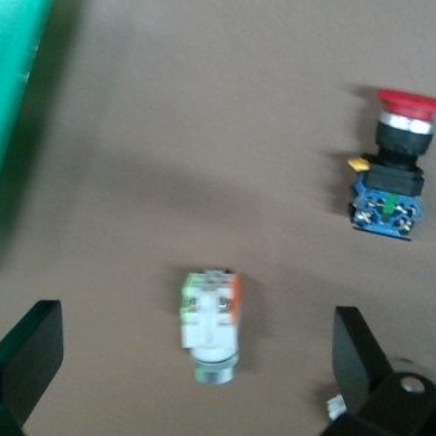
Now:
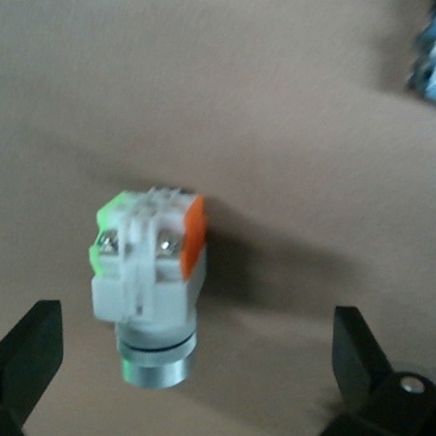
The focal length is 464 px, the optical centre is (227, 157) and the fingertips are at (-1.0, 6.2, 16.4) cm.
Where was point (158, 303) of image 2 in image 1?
[219, 337]
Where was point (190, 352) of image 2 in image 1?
[235, 363]
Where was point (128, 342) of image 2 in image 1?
[200, 358]
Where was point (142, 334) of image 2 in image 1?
[209, 354]
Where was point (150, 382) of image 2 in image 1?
[212, 381]
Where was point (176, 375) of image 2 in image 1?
[227, 376]
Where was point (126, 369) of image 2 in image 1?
[198, 374]
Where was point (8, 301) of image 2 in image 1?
[118, 337]
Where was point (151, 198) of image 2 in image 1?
[210, 277]
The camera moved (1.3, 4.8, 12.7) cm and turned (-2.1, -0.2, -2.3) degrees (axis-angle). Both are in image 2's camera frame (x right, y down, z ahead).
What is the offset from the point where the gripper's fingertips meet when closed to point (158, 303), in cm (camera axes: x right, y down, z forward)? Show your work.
Same point in image 1: (219, 337)
Lens distortion: small
Corrected for the turn = (219, 337) rotated by (2.1, 0.2, 2.3) degrees = (214, 317)
Disparity in x = 214 - 158 = 56 px
Pixels from centre = 214 - 227 = -13 px
Depth = (focal length · move right - pixels from centre · move ahead) / disparity = (464 · 1.3 - (-13) · 12.7) / 56 = (603.2 - (-165.1)) / 56 = 768.3 / 56 = 13.7 cm
Right of the camera = (x - centre x) · depth / focal length = (158 - 227) · 13.7 / 464 = -2.0 cm
Down from the camera = (y - centre y) · depth / focal length = (303 - 157) · 13.7 / 464 = 4.3 cm
Offset = (right, down, depth) - fingertips = (-2.0, 4.3, 13.7) - (-1.0, 6.2, 16.4) = (-1.0, -1.9, -2.7) cm
Between the fingers? no
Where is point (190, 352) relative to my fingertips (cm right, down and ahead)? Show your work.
Same point in image 1: (235, 363)
Lens distortion: small
Corrected for the turn = (235, 363) rotated by (2.1, 0.2, 2.3) degrees = (229, 343)
Disparity in x = 229 - 190 = 39 px
Pixels from centre = 229 - 227 = 2 px
Depth = (focal length · move right - pixels from centre · move ahead) / disparity = (464 · 1.3 - 2 · 12.7) / 39 = (603.2 - 25.4) / 39 = 577.8 / 39 = 14.8 cm
Right of the camera = (x - centre x) · depth / focal length = (190 - 227) · 14.8 / 464 = -1.2 cm
Down from the camera = (y - centre y) · depth / focal length = (352 - 157) · 14.8 / 464 = 6.2 cm
Offset = (right, down, depth) - fingertips = (-1.2, 6.2, 14.8) - (-1.0, 6.2, 16.4) = (-0.2, 0.0, -1.6) cm
Between the fingers? yes
